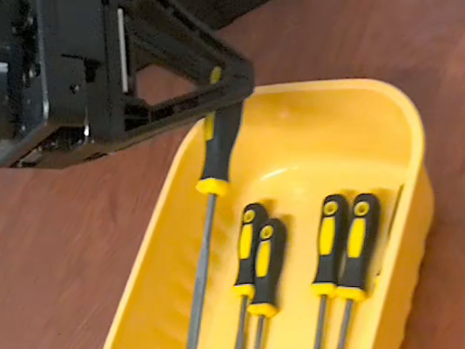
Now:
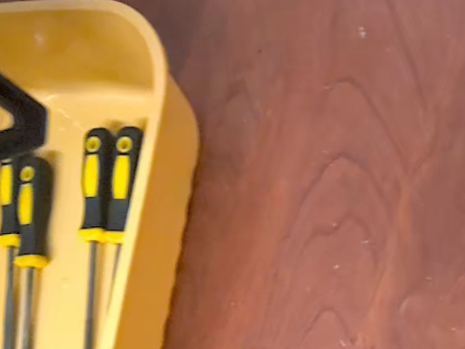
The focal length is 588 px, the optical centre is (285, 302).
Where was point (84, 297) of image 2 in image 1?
[310, 346]
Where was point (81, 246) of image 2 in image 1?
[311, 299]
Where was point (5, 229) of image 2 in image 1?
[241, 279]
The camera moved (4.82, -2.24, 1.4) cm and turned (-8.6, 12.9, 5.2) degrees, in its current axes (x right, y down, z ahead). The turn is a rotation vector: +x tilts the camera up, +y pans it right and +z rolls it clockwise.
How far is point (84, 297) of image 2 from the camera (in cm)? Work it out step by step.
Match in image 1: (310, 346)
Lens distortion: small
Without the rotation = (310, 346) rotated by (8.6, -12.9, -5.2) degrees = (176, 261)
Disparity in x = 176 - 84 = 92 px
Pixels from centre = 176 - 285 = -109 px
Depth = (focal length · move right - pixels from centre · move ahead) / disparity = (588 · 4.82 - (-109) · 1.4) / 92 = (2834.16 - (-152.6)) / 92 = 2986.76 / 92 = 32.5 cm
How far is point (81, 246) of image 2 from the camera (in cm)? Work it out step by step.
Match in image 1: (311, 299)
Lens distortion: small
Without the rotation = (311, 299) rotated by (8.6, -12.9, -5.2) degrees = (172, 213)
Disparity in x = 172 - 81 = 91 px
Pixels from centre = 172 - 285 = -113 px
Depth = (focal length · move right - pixels from centre · move ahead) / disparity = (588 · 4.82 - (-113) · 1.4) / 91 = (2834.16 - (-158.2)) / 91 = 2992.36 / 91 = 32.9 cm
